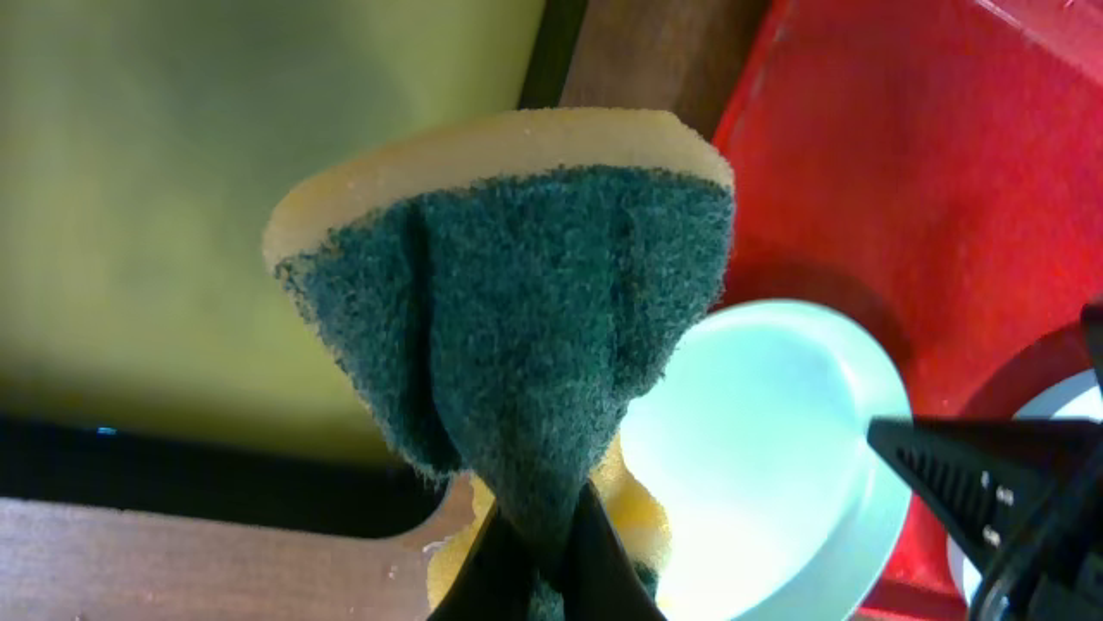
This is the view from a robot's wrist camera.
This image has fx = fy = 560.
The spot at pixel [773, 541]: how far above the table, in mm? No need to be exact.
Approximately 16mm

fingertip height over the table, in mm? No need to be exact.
Approximately 141mm

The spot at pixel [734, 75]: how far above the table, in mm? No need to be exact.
Approximately 0mm

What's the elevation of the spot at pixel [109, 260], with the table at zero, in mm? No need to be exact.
Approximately 0mm

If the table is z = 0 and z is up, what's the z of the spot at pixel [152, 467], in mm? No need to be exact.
Approximately 18mm

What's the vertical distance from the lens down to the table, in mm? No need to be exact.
Approximately 219mm

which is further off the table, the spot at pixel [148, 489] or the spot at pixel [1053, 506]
The spot at pixel [1053, 506]

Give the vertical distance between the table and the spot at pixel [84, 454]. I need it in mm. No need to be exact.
Approximately 15mm

